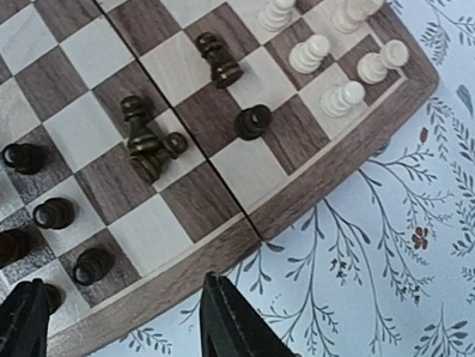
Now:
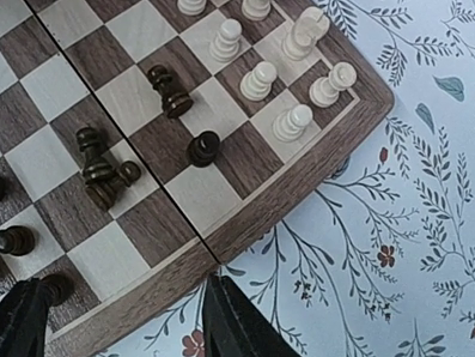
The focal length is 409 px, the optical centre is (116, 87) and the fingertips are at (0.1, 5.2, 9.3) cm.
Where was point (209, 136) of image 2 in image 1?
[261, 110]
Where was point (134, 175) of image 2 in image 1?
[181, 147]
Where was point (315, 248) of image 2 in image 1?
[353, 227]
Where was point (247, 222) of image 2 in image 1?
[291, 198]
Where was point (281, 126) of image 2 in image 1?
[330, 101]
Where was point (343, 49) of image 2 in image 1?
[392, 25]
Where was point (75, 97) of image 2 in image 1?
[119, 63]
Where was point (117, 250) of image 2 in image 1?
[160, 225]
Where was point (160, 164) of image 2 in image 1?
[207, 136]
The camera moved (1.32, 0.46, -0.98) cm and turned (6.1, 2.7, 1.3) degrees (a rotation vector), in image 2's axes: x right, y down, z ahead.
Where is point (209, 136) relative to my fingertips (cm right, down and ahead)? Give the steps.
In image 1: (261, 110)
Lens distortion: too large to triangulate
Depth by eye: about 18.6 cm
Right of the camera = (x - centre x) * depth / focal length = (209 - 116) * 18.6 / 409 = 4.2 cm
Down from the camera = (y - centre y) * depth / focal length = (136 - 87) * 18.6 / 409 = 2.2 cm
From the fingertips = (right, down, depth) - fingertips = (4.2, 2.2, 18.6) - (0.1, 5.2, 9.3) = (4.1, -3.0, 9.3) cm
Between the fingers? no
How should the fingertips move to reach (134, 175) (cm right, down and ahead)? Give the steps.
In image 1: (181, 147)
Lens distortion: small
Without the rotation = (181, 147) rotated by (-6.1, -2.7, -1.3) degrees = (164, 191)
Shift in x = 164 - 134 = 30 px
Pixels from centre = 164 - 116 = 48 px
Depth = (focal length * move right - pixels from centre * move ahead) / shift = (409 * 1.32 - 48 * (-0.98)) / 30 = (539.88 - (-47.04)) / 30 = 586.92 / 30 = 19.6 cm
Right of the camera = (x - centre x) * depth / focal length = (134 - 116) * 19.6 / 409 = 0.9 cm
Down from the camera = (y - centre y) * depth / focal length = (175 - 87) * 19.6 / 409 = 4.2 cm
From the fingertips = (right, down, depth) - fingertips = (0.9, 4.2, 19.6) - (0.1, 5.2, 9.3) = (0.8, -1.0, 10.3) cm
Between the fingers? no
